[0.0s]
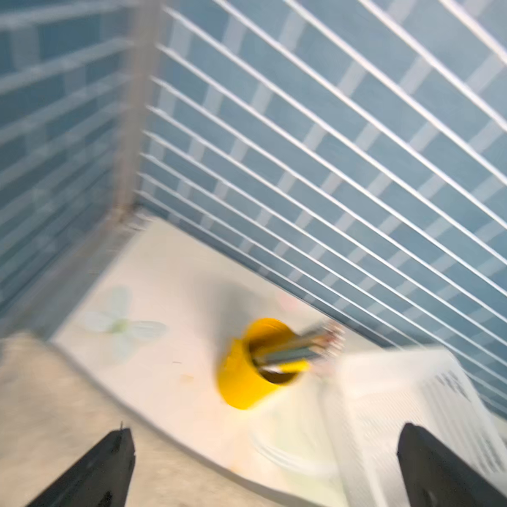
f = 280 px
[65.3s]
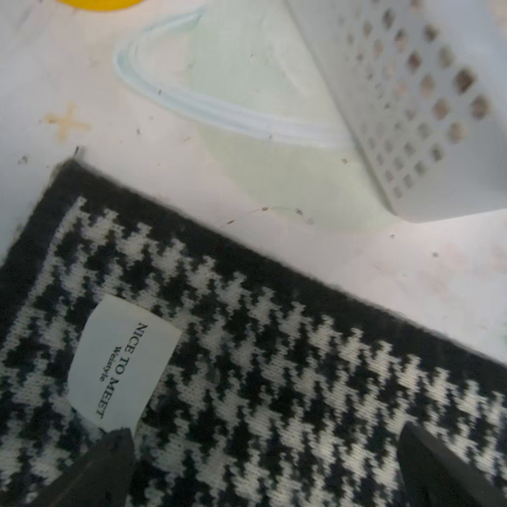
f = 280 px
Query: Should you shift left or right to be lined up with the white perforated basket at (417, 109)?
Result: right
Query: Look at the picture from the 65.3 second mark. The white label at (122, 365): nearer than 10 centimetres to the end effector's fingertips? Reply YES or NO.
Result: YES
